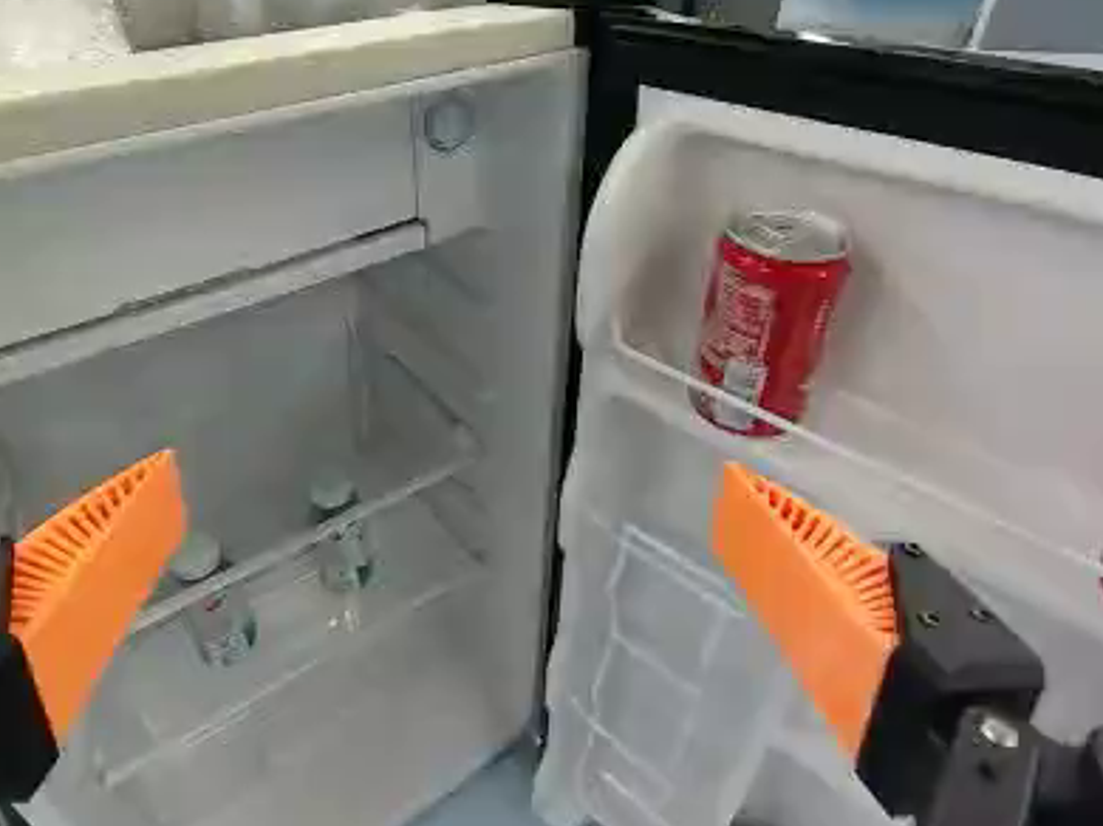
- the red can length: 10.7 cm.
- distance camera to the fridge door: 28.6 cm.
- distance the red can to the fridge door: 8.1 cm.
